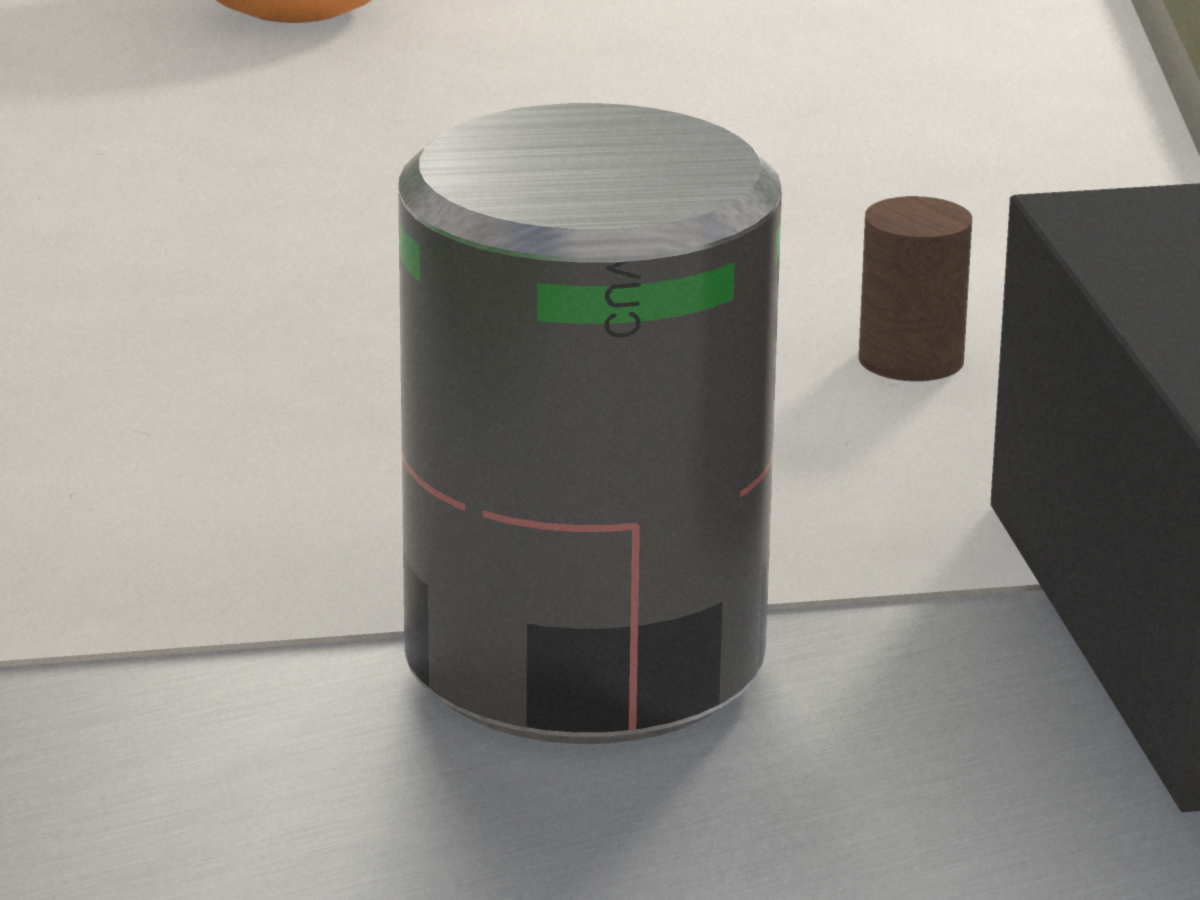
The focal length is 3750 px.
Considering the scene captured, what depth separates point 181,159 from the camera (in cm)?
102.0

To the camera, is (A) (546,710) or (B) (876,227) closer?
(A) (546,710)

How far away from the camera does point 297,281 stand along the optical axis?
0.95m

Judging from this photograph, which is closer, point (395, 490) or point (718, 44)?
point (395, 490)

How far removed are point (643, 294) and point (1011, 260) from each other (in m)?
0.14

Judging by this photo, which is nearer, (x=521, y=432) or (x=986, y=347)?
(x=521, y=432)

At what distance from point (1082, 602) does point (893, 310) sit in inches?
5.40

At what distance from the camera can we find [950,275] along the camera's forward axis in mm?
886

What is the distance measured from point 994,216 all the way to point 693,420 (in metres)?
0.30

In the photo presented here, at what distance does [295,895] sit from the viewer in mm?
693

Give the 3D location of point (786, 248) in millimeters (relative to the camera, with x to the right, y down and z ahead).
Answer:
(48, -52, 968)

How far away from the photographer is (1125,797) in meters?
0.73

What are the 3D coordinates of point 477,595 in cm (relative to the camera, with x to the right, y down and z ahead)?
(-2.4, 2.8, 72.9)

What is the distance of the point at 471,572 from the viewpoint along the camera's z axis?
0.73m

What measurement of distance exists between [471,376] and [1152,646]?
0.469 feet

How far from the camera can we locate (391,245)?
3.173ft

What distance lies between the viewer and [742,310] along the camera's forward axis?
711 millimetres

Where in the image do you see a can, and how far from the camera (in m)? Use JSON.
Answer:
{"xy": [587, 418], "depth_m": 0.705}
